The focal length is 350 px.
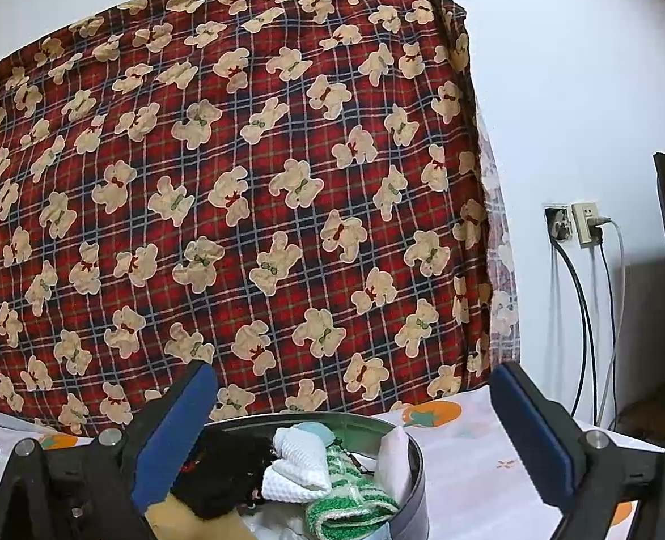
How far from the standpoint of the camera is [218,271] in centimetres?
45.6

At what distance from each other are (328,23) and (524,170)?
46.1 cm

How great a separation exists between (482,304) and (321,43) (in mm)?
510

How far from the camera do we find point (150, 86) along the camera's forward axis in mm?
439

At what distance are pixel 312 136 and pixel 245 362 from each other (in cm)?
33.5

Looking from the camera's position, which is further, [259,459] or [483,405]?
[483,405]

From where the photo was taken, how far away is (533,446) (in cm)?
7.2

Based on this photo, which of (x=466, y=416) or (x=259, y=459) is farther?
(x=466, y=416)

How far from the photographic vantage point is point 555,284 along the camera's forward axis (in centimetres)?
57.5

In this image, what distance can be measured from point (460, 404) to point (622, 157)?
2.464 feet

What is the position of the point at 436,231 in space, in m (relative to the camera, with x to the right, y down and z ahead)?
(0.161, -0.060, 0.521)

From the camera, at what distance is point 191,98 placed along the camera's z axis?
445 millimetres

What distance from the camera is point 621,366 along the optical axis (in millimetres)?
590

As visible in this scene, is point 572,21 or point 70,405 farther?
point 572,21

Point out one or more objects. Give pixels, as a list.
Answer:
- round tin (405, 493)

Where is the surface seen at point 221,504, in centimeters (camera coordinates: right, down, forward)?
(-8.0, 16.3, 19.5)

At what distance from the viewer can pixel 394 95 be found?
523 mm

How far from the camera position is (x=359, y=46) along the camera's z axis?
0.496 meters
